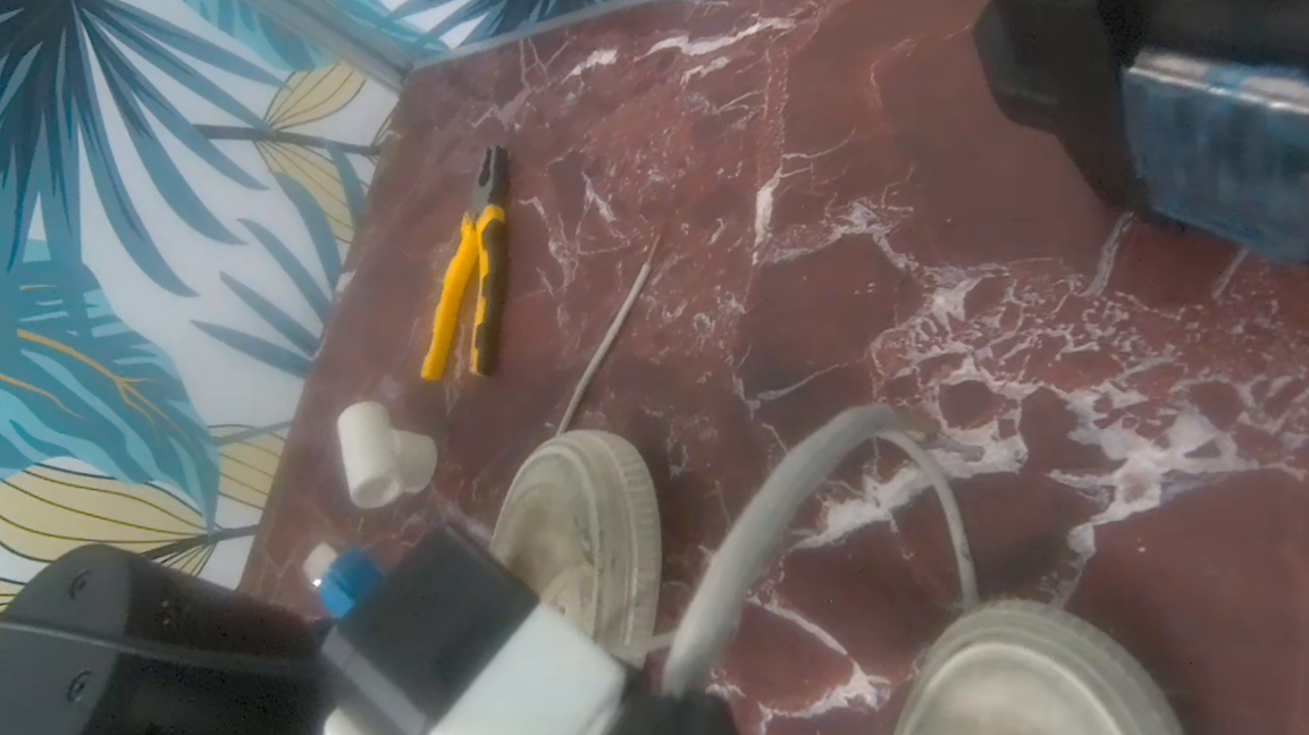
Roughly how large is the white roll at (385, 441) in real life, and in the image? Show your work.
Actual size ≈ 6.4 cm
Endpoints: (376, 401), (399, 497)
Size in the image = √((399 − 376)² + (497 − 401)²) = 99 px
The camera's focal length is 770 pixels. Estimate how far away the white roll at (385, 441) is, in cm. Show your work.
Depth = focal length × actual size ÷ size in the image = 770 × 6.4 ÷ 99 = 49.8 cm
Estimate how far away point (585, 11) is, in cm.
63.1
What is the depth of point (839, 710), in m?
0.325
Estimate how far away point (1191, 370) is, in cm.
28.6
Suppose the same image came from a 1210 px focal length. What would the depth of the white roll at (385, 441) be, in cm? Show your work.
Depth = focal length × actual size ÷ size in the image = 1210 × 6.4 ÷ 99 = 78.2 cm
